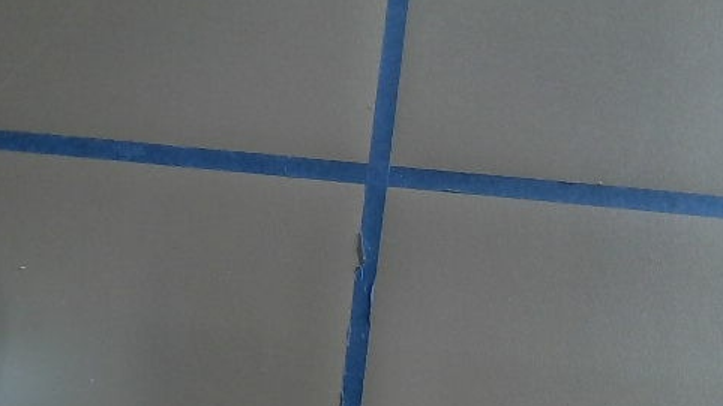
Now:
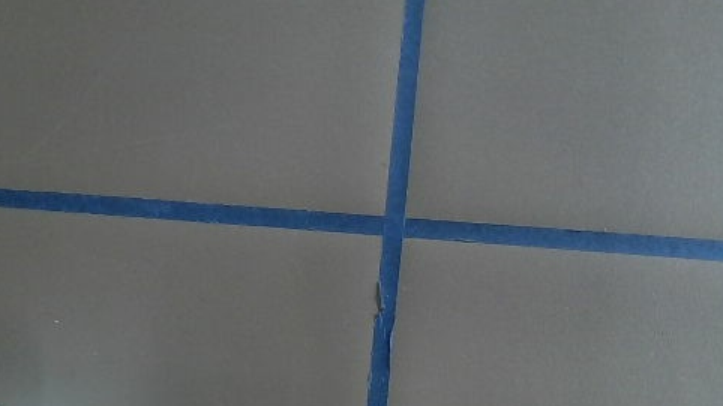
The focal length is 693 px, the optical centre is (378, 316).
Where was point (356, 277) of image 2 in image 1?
[336, 227]
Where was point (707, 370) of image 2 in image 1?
[702, 333]
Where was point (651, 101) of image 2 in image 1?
[654, 46]
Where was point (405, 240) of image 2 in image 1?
[389, 189]
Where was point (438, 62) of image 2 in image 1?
[429, 0]
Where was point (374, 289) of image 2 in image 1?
[355, 241]
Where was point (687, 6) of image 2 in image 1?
out of view
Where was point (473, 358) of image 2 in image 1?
[457, 315]
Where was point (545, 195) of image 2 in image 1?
[538, 144]
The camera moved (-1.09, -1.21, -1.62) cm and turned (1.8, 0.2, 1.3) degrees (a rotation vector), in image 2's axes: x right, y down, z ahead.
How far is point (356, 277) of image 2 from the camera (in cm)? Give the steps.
In image 1: (336, 227)
Lens distortion: small
Corrected for the turn = (336, 227) rotated by (-1.8, -0.2, -1.3) degrees = (332, 250)
Disparity in y = 250 - 277 = -27 px
Pixels from centre = 250 - 316 = -66 px
Depth = (focal length × move down - pixels from centre × move ahead) / disparity = (693 × (-1.21) - (-66) × (-1.62)) / (-27) = (-838.53 - 106.92) / (-27) = -945.45 / (-27) = 35.0 cm
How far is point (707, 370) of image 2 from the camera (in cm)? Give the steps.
In image 1: (702, 333)
Lens distortion: small
Corrected for the turn = (702, 333) rotated by (-1.8, -0.2, -1.3) degrees = (700, 347)
Disparity in y = 347 - 370 = -23 px
Pixels from centre = 347 - 316 = 31 px
Depth = (focal length × move down - pixels from centre × move ahead) / disparity = (693 × (-1.21) - 31 × (-1.62)) / (-23) = (-838.53 - (-50.22)) / (-23) = -788.31 / (-23) = 34.3 cm
